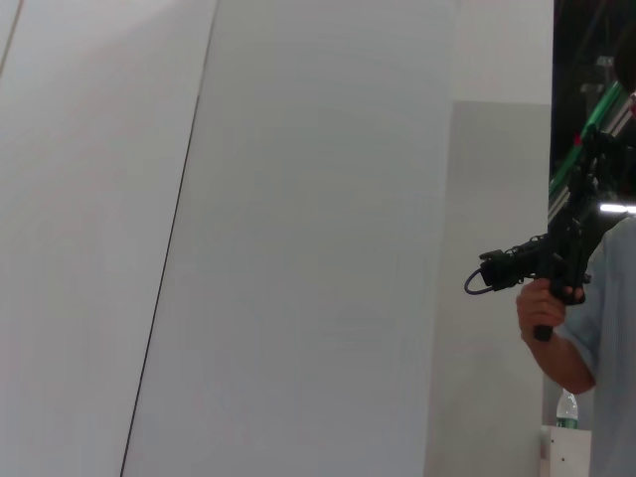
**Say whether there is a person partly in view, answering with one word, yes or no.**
Yes

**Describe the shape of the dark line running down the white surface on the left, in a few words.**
Thin, straight and slanted

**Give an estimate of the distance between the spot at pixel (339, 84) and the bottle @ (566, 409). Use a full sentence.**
In the real scene, the spot at pixel (339, 84) and the bottle @ (566, 409) are separated by 5.2 feet, point to point.

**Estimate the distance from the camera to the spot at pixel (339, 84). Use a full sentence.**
From the viewpoint of this photo, the spot at pixel (339, 84) is 2.9 feet away.

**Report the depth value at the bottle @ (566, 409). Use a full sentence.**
In camera coordinates, the bottle @ (566, 409) has a depth of 6.7 feet.

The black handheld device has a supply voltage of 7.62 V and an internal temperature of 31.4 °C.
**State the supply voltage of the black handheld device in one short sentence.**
The black handheld device has a supply voltage of 7.62 V.

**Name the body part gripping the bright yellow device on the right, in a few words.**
A hand, but the device is black.

